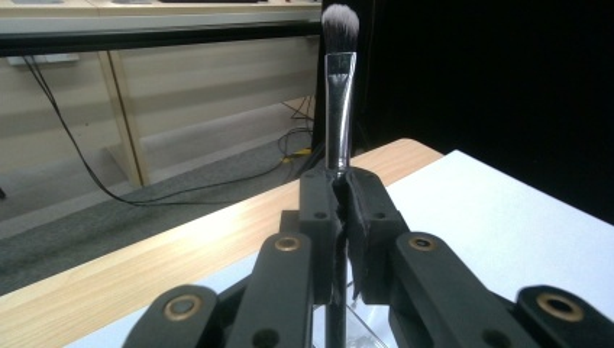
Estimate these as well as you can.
sensor-to-point column 35, row 170 distance:
146 cm
closer to camera (the flat brush at column 338, row 93 vs point column 87, row 329):
The flat brush at column 338, row 93
estimated depth of point column 288, row 177:
166 cm
point column 35, row 170 to the flat brush at column 338, row 93 dist:
186 cm
